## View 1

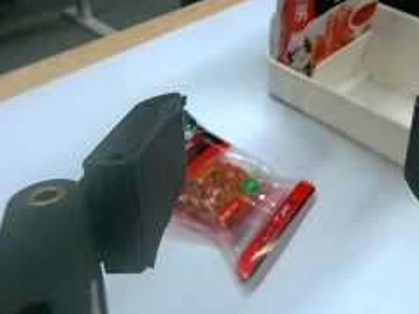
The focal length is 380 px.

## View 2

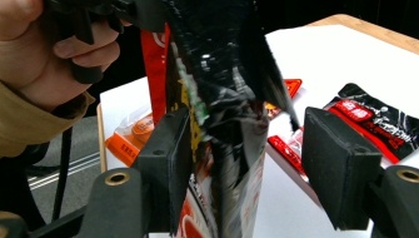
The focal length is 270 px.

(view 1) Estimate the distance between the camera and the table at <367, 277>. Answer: 270 millimeters
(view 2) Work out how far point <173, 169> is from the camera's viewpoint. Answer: 70 millimeters
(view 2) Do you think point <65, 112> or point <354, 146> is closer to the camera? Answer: Point <354, 146>
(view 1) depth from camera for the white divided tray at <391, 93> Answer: 433 millimeters
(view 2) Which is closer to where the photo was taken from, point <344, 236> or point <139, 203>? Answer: Point <139, 203>
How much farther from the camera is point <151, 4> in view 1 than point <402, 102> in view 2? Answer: 1757 millimeters
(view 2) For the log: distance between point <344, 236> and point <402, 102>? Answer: 217 millimeters
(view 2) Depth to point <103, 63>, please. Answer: 238 millimeters
